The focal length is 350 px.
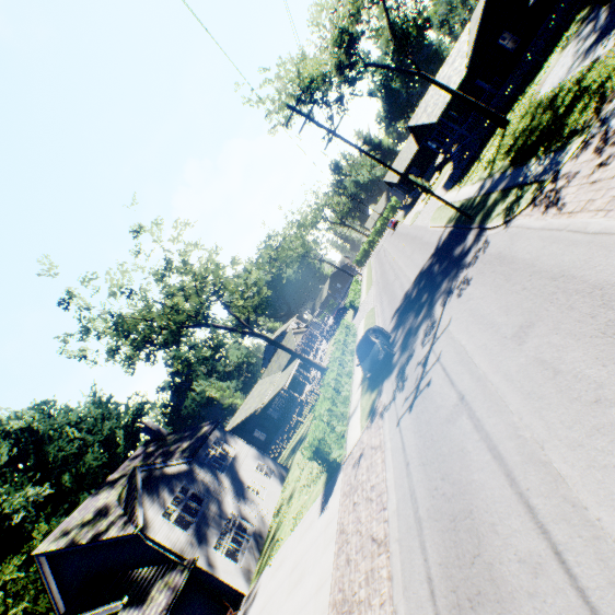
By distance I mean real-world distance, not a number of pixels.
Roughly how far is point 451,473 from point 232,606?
18.2 m

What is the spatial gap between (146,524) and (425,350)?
58.5 feet

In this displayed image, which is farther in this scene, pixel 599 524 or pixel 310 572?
pixel 310 572

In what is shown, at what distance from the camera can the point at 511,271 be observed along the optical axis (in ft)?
36.9

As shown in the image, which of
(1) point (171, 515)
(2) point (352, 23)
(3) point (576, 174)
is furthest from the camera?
(2) point (352, 23)

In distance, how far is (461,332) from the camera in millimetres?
12271

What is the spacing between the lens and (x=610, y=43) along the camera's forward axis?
48.4 ft

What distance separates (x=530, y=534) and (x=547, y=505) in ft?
1.80

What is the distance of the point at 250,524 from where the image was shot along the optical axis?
2282cm

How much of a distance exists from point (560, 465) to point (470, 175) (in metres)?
26.7

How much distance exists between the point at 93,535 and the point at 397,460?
18.6 m

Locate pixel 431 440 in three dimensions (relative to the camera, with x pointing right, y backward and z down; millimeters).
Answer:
(3607, -9976, 3848)

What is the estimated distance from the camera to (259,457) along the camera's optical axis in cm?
2809

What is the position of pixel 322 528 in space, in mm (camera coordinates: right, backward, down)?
(627, -14105, 8938)

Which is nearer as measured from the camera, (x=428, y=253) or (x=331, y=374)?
(x=331, y=374)

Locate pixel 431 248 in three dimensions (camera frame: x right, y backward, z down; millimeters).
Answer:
(9038, -25086, -4221)

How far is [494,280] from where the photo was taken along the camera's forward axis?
1211 cm

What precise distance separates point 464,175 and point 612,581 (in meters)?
28.9

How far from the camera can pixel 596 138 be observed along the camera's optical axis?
432 inches

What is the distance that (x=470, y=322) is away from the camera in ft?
39.5

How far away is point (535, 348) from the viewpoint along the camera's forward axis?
26.1ft

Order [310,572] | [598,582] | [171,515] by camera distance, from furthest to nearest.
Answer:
[171,515] → [310,572] → [598,582]
